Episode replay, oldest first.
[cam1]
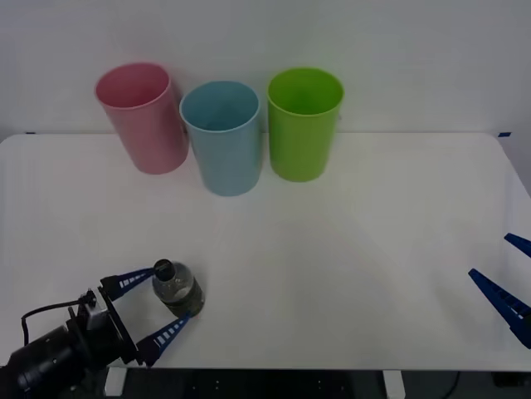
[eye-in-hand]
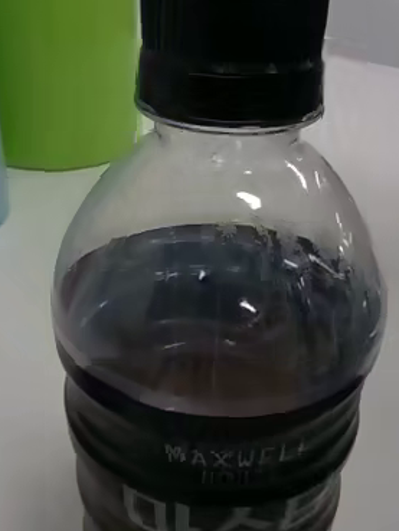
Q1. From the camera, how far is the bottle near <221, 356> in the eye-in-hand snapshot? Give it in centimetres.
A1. 9.3

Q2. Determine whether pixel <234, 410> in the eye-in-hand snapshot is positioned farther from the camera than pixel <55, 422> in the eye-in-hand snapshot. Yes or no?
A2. no

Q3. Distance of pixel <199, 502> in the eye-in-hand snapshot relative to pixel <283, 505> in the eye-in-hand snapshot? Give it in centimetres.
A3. 1.8

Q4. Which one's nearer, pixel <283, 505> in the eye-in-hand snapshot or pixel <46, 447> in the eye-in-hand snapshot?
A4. pixel <283, 505> in the eye-in-hand snapshot

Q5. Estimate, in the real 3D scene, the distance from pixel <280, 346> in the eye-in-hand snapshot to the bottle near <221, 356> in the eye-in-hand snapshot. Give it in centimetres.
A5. 1.0

